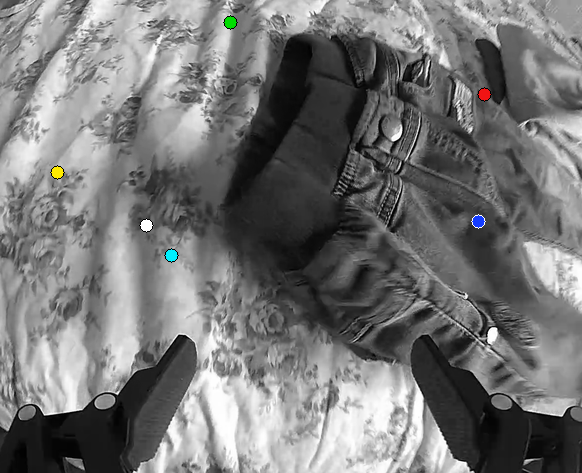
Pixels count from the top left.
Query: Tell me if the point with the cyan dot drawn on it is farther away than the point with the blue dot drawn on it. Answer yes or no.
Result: No
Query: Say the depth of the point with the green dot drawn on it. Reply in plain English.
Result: 0.220 meters.
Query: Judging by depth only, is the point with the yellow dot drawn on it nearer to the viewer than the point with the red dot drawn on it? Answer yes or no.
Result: Yes
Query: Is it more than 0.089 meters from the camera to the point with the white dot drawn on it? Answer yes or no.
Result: Yes
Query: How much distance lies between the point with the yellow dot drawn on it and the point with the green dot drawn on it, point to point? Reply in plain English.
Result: Roughly 0.189 meters.
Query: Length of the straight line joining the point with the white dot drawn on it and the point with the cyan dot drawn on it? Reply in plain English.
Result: Estimated: 0.023 meters.
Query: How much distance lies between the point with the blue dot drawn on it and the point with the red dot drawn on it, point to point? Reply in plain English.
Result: The distance is about 0.182 meters.
